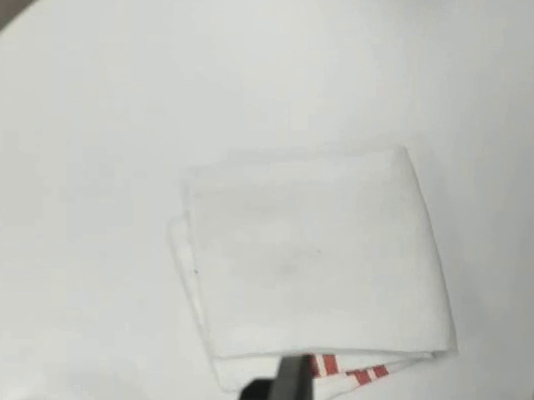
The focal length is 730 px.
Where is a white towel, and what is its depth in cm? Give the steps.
Location: (303, 237)
Edges: (191, 302), (432, 244)
Span in pixels = √((432 − 191)² + (302 − 244)²) = 248 px
Physical span ≈ 18.6 cm
Distance from the camera = focal length × physical span / span in pixels = 730 × 18.6 / 248 = 54.8 cm
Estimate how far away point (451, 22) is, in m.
0.465
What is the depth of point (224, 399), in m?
0.570
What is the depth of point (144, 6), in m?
0.495
